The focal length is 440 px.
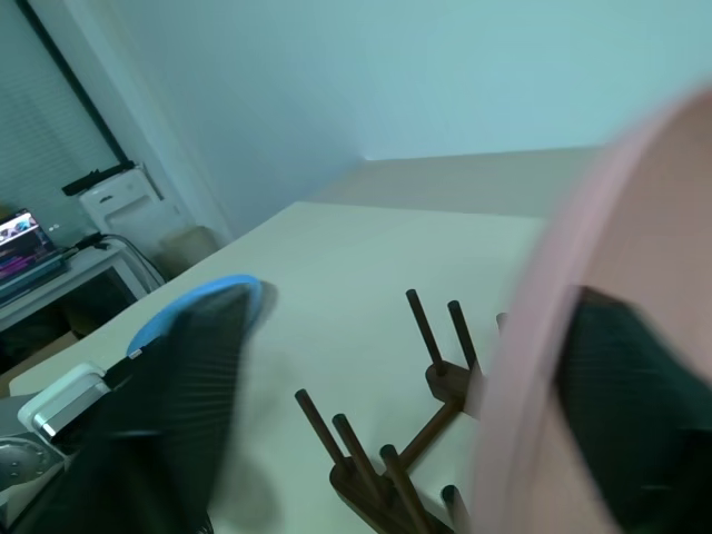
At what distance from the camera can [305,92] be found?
38.14 inches

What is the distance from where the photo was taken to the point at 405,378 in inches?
14.71

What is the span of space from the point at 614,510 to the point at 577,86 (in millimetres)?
645

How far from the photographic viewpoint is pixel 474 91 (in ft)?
2.29

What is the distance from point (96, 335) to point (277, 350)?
43.4cm

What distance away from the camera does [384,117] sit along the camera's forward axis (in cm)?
86.0

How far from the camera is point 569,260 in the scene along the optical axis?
8.1cm

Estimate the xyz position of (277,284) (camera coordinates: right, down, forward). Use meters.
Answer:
(-0.106, 0.026, 0.638)

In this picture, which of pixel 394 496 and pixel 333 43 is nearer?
pixel 394 496

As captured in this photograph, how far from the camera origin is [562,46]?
1.875ft

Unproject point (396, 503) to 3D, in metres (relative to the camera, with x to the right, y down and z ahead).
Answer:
(0.027, 0.141, 0.259)

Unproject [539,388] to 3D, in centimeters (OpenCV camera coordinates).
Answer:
(3.4, 2.2, 7.8)

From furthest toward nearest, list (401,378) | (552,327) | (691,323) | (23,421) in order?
(401,378) > (23,421) > (691,323) > (552,327)

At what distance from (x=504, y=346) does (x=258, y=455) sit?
0.33 metres

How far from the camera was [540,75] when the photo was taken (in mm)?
613

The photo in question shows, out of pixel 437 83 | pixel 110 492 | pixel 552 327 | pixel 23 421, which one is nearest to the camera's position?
pixel 110 492

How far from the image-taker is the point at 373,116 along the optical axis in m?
0.88

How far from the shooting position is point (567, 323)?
7.9 centimetres

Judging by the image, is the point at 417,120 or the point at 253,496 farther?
the point at 417,120

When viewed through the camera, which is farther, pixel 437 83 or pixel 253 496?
pixel 437 83

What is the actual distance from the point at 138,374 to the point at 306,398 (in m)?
0.22

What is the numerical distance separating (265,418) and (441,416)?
0.561ft

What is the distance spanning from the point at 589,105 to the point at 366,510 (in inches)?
23.01
